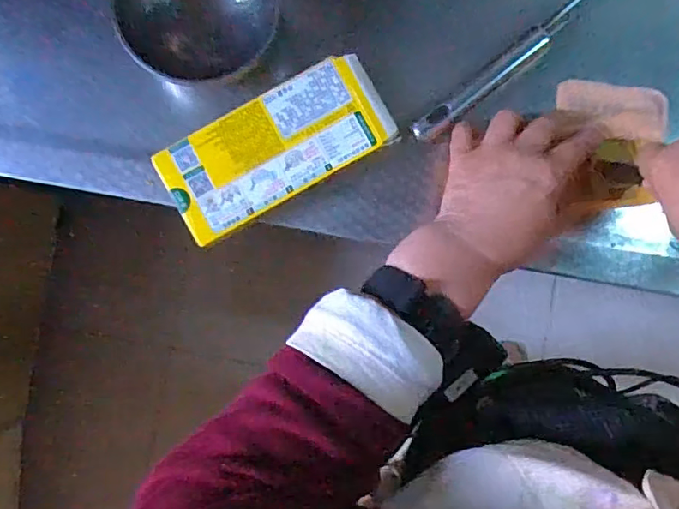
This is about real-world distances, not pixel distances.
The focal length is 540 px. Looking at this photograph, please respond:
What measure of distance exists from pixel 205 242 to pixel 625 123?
1.033 feet

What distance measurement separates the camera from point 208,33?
0.376 metres

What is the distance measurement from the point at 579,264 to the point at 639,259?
4.1 cm

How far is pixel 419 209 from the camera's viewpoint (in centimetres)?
41.3

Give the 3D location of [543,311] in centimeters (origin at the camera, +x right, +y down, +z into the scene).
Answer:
(16.1, 4.5, 42.9)

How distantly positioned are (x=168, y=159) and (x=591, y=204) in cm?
31.6

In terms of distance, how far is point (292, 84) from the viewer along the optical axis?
383 millimetres

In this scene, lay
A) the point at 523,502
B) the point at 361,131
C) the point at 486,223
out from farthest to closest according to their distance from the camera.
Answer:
the point at 361,131
the point at 486,223
the point at 523,502

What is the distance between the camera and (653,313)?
408 mm

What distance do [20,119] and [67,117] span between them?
34mm

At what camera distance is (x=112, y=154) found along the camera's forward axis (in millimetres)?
410

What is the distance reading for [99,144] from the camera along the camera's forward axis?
1.337 feet

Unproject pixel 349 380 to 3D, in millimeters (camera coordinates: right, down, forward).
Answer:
(5, 67, 289)

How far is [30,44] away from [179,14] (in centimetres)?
12.3

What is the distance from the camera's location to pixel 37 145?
1.317ft

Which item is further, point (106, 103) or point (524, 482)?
point (106, 103)

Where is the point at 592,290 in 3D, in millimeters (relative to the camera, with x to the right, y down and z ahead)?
(198, 28, 423)

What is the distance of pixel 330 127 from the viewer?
1.257 feet

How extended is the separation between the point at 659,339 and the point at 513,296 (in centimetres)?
10.9

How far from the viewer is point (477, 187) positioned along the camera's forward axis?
0.347m

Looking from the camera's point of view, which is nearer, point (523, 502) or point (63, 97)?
point (523, 502)

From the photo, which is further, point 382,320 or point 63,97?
point 63,97

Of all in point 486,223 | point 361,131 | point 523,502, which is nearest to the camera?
point 523,502
